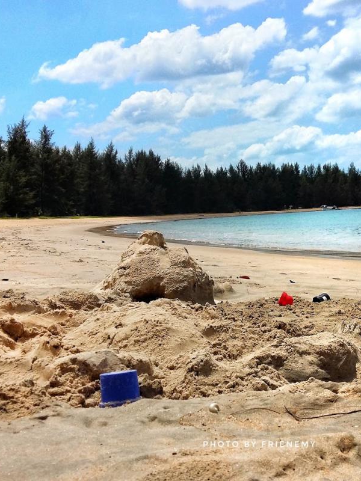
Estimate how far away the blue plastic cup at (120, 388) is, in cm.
316.0
